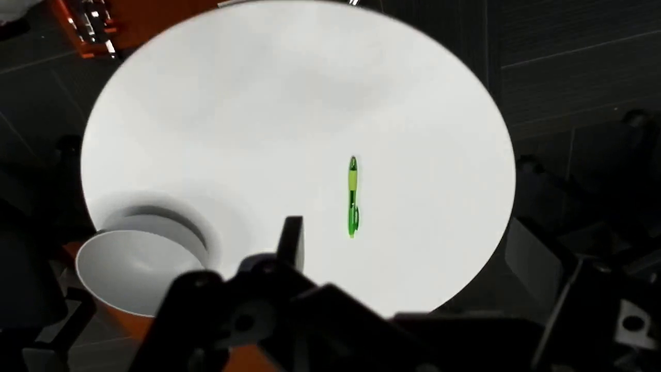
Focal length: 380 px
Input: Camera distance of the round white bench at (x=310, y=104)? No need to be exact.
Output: roughly 45 centimetres
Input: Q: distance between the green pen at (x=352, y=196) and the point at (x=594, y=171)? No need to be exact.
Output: roughly 129 centimetres
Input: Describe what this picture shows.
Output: A round white tabletop holds a green item and a pale container, with dark gripper parts along the bottom and a dark floor around it.
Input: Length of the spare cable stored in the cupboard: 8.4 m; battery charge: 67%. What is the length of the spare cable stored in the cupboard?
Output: 8.4 m
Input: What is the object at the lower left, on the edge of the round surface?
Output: It is a white or light grey bowl-like container.
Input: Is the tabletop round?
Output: Yes, it is.
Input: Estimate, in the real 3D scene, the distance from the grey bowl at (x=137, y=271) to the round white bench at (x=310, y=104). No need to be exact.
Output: roughly 38 centimetres
